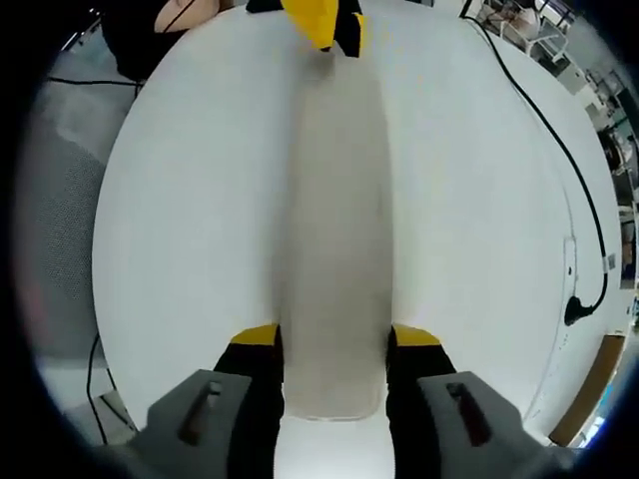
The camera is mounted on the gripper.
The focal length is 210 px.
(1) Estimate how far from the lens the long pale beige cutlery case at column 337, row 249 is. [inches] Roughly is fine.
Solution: roughly 5 in
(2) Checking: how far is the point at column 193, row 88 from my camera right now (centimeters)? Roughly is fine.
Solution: roughly 15 cm
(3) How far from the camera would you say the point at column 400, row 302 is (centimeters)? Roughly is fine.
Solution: roughly 12 cm
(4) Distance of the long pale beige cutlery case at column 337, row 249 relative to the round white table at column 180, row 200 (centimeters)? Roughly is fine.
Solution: roughly 13 cm
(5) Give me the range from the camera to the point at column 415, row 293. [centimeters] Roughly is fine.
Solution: roughly 13 cm
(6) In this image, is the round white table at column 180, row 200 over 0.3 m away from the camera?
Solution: no
